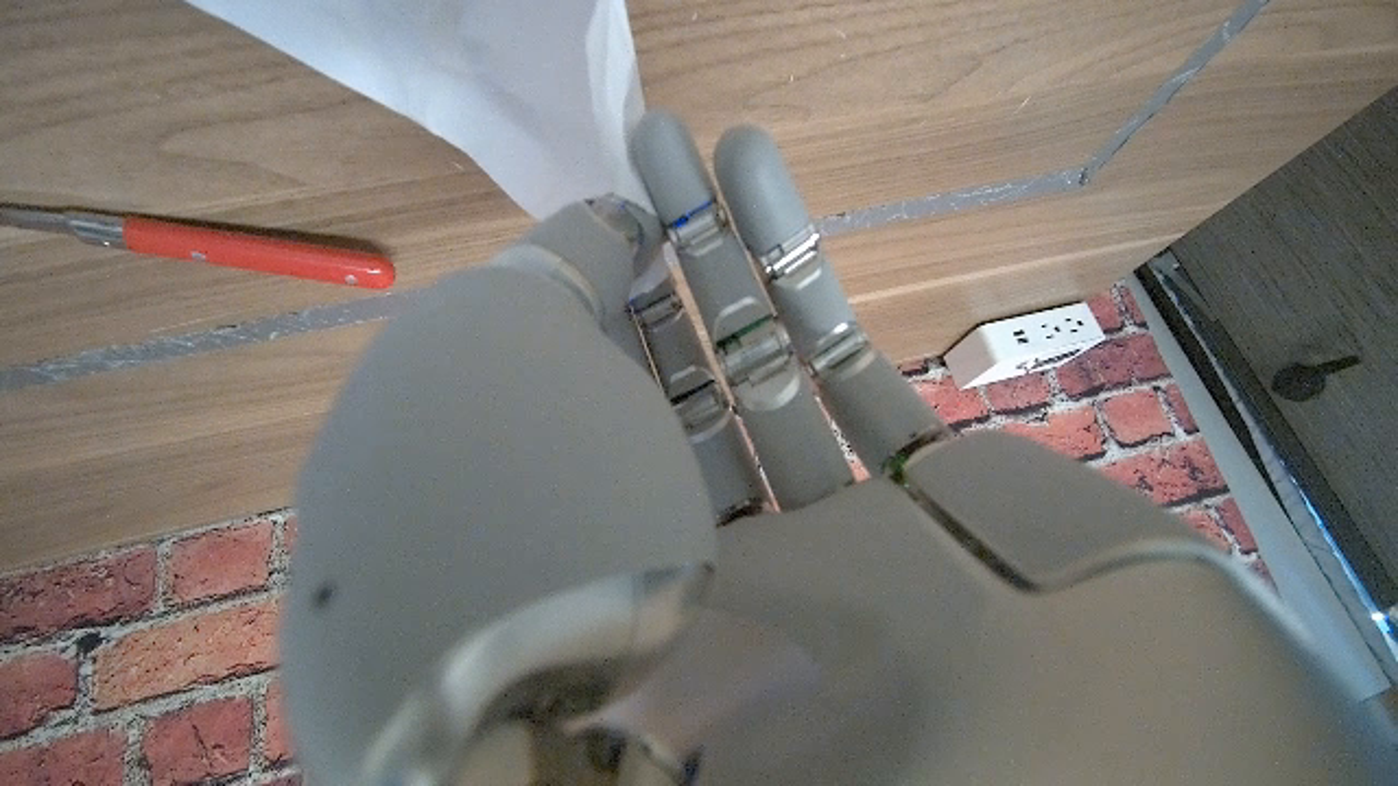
if the fingers only open to 4 inches, is the white power strip at (1021, 346) too wide for them?
[a] Yes
[b] No
Answer:
[b] No
Imagine someone sliding the white power strip at (1021, 346) over to the white receipt paper at (405, 55). Right or left, in the image?
[a] right
[b] left
Answer:
[b] left
Would carrying the white receipt paper at (405, 55) to the white power strip at (1021, 346) move it farther from the camera or closer to the camera?
[a] farther
[b] closer
Answer:
[a] farther
Assuming the white power strip at (1021, 346) stays put, should the white receipt paper at (405, 55) be carried down or up in the picture to reach it?
[a] up
[b] down
Answer:
[b] down
